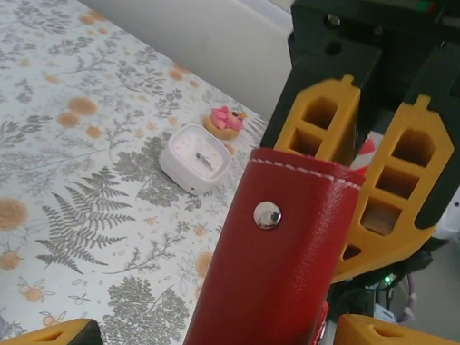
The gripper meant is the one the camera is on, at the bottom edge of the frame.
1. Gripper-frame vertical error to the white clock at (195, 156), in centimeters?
It's 8.7 cm down.
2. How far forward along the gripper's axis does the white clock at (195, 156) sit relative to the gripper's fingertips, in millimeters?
415 mm in the pointing direction.
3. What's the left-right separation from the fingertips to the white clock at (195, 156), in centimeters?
Around 2.6 cm to the left.
